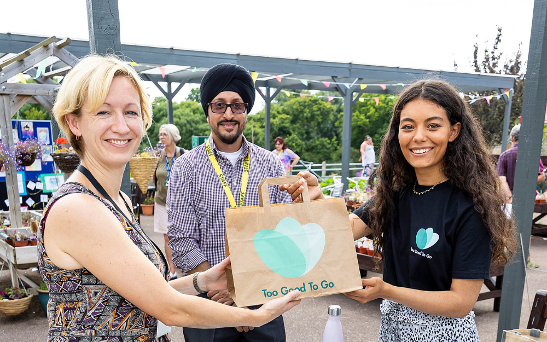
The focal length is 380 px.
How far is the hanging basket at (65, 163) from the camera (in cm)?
382.8
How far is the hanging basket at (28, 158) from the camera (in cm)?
423.4
